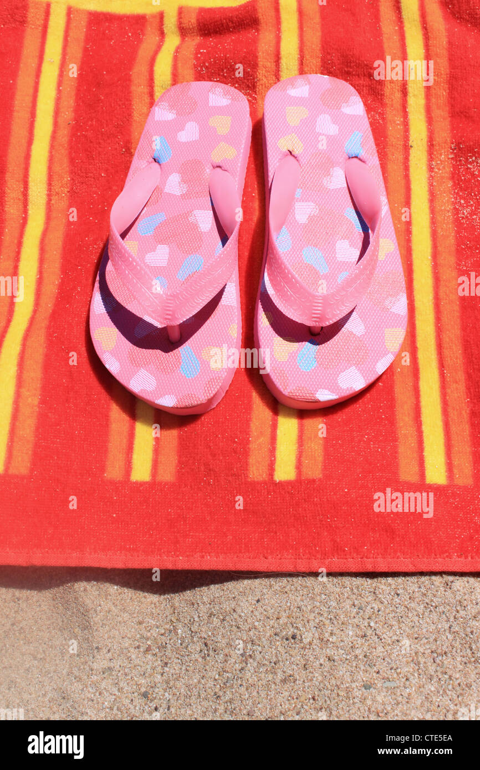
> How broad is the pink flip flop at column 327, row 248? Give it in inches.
About 3.7 in across.
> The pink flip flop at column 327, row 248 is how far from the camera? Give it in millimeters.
The depth is 580 mm.
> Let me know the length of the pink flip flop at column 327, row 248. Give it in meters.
Around 0.235 m long.
